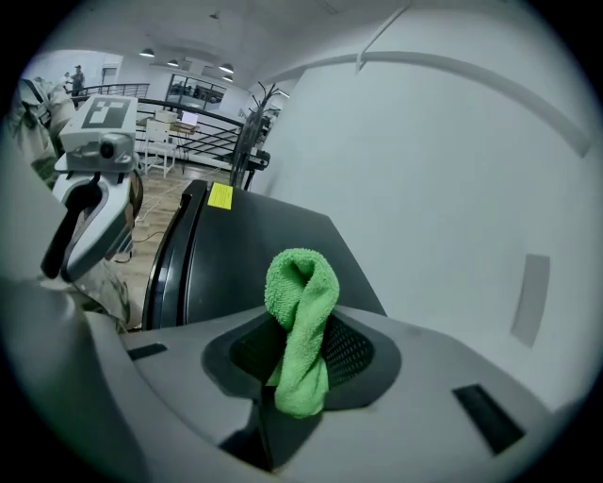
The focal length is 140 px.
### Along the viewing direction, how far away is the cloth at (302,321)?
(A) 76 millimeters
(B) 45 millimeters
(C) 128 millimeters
(A) 76 millimeters

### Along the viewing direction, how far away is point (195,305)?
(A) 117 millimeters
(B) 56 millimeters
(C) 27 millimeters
(A) 117 millimeters

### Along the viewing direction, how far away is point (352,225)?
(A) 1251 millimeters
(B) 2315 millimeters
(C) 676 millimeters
(C) 676 millimeters

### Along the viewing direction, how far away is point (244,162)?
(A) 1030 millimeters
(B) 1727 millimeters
(A) 1030 millimeters

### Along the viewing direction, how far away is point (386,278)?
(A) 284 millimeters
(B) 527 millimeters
(B) 527 millimeters

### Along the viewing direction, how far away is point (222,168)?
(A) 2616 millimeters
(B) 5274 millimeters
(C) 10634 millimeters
(A) 2616 millimeters

